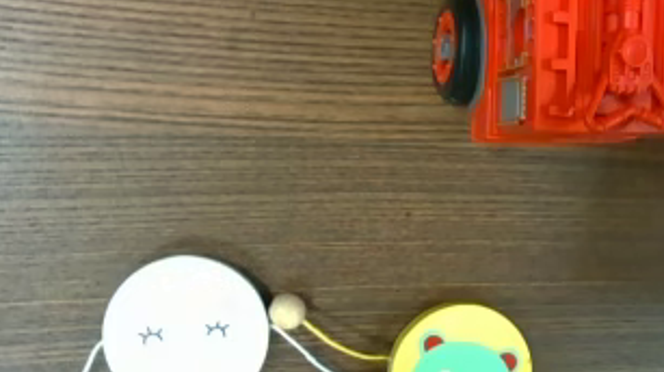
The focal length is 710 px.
- nearest pick (the surface at (107, 238), the surface at (511, 70)): surface at (511, 70)
- estimated depth of the surface at (636, 308) (inches): 9.6
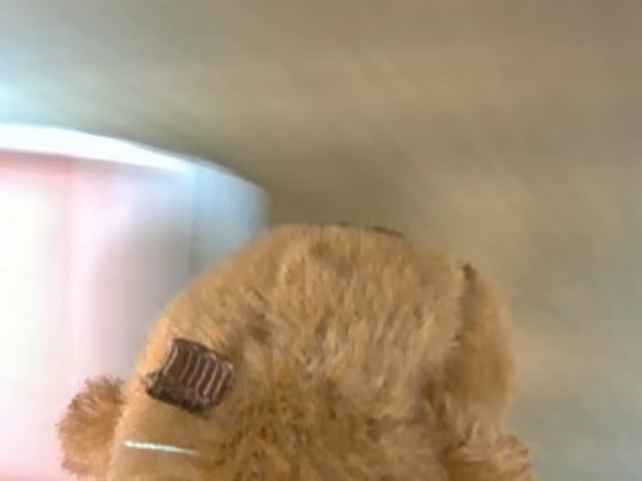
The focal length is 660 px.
- nearest pick (the surface at (369, 443), the surface at (587, 210)): surface at (369, 443)
- estimated depth of the surface at (640, 49) (inches): 8.3
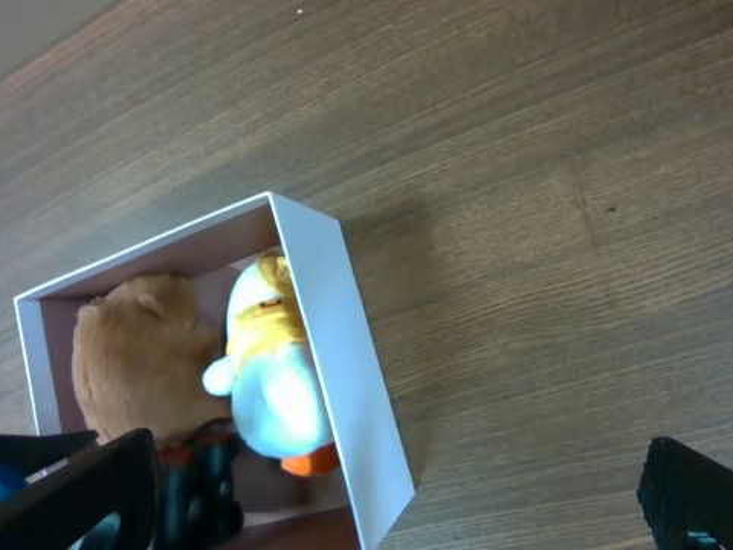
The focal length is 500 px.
- nearest pick (the surface at (339, 381), the surface at (220, 332)): surface at (339, 381)
- estimated depth of the surface at (613, 480) (inches): 11.0
